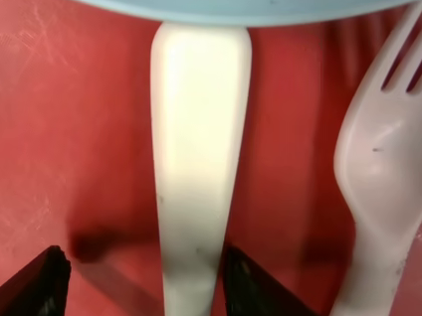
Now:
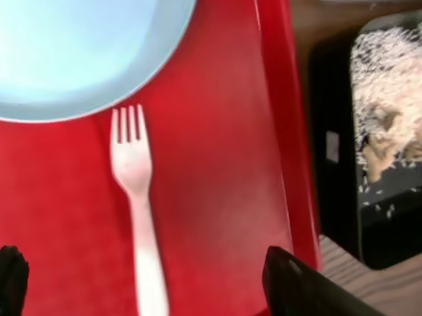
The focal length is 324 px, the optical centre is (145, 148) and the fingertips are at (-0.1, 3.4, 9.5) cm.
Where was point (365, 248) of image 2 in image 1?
out of view
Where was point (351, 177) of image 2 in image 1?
out of view
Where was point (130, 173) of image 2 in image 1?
[384, 177]
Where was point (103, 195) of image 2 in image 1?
[290, 208]
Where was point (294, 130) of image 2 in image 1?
out of view
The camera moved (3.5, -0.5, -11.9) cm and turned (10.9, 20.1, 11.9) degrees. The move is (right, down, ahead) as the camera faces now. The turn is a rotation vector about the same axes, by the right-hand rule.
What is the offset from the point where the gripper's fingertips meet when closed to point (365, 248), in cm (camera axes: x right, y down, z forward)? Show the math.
Match in image 1: out of view, so can't triangulate
Depth by eye: about 26.7 cm
Right of the camera: about 18.4 cm
Down from the camera: about 8.4 cm
From the fingertips = (right, down, depth) - fingertips = (18.4, 8.4, 26.7) - (-0.1, 3.4, 9.5) = (18.5, 5.0, 17.2) cm
Between the fingers? no
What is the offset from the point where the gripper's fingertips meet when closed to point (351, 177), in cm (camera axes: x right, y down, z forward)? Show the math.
Match in image 1: out of view, so can't triangulate
Depth by eye: about 22.4 cm
Right of the camera: about 14.4 cm
Down from the camera: about 2.0 cm
From the fingertips = (right, down, depth) - fingertips = (14.4, 2.0, 22.4) - (-0.1, 3.4, 9.5) = (14.5, -1.4, 12.9) cm
Between the fingers? no
